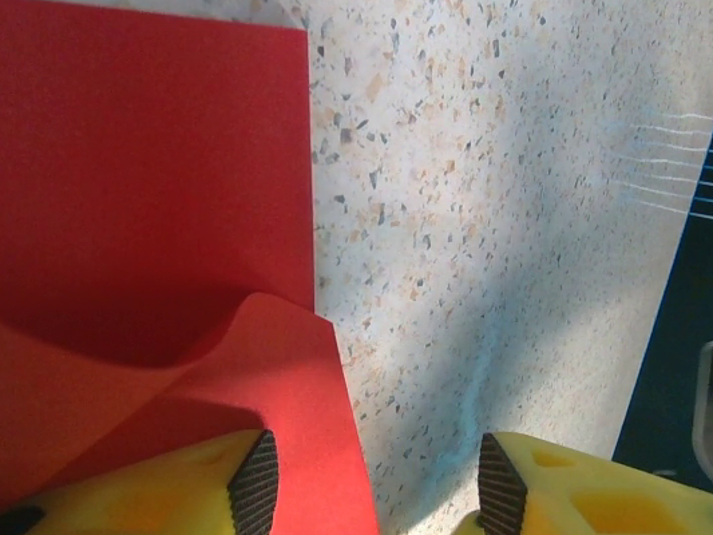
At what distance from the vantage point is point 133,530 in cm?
6.1

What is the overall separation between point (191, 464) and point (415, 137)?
3.04 inches

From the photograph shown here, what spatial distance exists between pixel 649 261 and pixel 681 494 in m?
0.393

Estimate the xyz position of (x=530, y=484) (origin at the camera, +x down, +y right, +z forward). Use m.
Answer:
(0.029, 0.023, 0.069)

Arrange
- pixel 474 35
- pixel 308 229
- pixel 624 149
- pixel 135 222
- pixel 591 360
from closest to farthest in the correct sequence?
pixel 135 222 → pixel 308 229 → pixel 474 35 → pixel 624 149 → pixel 591 360

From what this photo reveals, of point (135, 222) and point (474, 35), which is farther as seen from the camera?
point (474, 35)

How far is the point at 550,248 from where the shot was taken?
20.4 cm

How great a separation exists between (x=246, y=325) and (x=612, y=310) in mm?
315

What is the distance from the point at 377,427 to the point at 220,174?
0.278ft

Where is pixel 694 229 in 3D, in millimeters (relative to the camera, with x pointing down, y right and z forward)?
(-45, 398, 598)

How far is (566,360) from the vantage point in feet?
0.909

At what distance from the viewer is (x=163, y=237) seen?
0.070 metres

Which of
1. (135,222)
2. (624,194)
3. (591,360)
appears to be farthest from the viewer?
(591,360)

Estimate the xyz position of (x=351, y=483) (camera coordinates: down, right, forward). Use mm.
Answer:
(48, -1, 117)

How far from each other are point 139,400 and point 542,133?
0.145m

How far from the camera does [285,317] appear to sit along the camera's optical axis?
0.295 ft

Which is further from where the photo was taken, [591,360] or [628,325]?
[628,325]

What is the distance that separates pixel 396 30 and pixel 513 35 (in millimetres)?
52

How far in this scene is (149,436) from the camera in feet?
0.248

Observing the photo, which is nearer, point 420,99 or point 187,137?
point 187,137

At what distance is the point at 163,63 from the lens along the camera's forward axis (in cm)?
6.5

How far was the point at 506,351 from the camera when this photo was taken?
19.6cm

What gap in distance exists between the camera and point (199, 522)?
0.202ft
